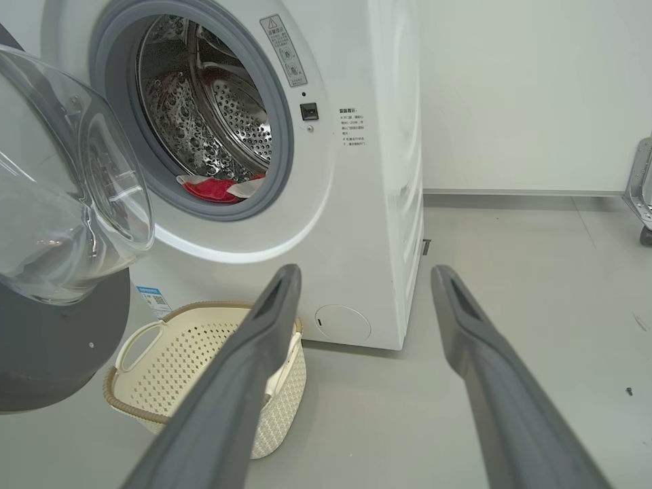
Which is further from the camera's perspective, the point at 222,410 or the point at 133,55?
the point at 133,55

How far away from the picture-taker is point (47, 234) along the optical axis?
32.4 centimetres

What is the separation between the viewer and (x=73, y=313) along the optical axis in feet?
1.22

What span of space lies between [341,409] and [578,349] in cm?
46.1

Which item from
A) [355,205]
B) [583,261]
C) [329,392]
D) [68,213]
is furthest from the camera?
[583,261]

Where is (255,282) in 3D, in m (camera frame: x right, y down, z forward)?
(-0.130, 0.070, 0.623)

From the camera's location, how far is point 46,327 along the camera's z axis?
1.069ft

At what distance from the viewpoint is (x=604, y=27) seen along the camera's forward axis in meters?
0.70

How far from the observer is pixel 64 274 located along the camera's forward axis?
34.2 centimetres

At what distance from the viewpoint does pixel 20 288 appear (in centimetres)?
31.0

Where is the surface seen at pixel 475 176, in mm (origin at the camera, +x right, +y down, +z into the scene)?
(449, -207, 989)

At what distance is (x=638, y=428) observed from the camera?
0.43m

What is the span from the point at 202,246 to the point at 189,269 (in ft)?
0.19

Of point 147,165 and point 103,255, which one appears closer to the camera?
point 103,255

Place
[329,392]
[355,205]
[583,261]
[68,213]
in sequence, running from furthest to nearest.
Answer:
1. [583,261]
2. [329,392]
3. [355,205]
4. [68,213]

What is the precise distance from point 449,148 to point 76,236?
910 mm

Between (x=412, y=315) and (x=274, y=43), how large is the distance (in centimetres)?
56.6

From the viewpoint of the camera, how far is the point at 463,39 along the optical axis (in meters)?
0.81

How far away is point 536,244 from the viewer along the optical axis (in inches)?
34.23

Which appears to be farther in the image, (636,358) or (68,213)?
(636,358)

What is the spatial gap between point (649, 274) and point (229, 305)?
36.78 inches

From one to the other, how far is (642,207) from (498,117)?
0.46 metres

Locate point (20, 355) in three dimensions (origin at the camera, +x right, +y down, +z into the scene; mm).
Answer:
(-257, 94, 284)
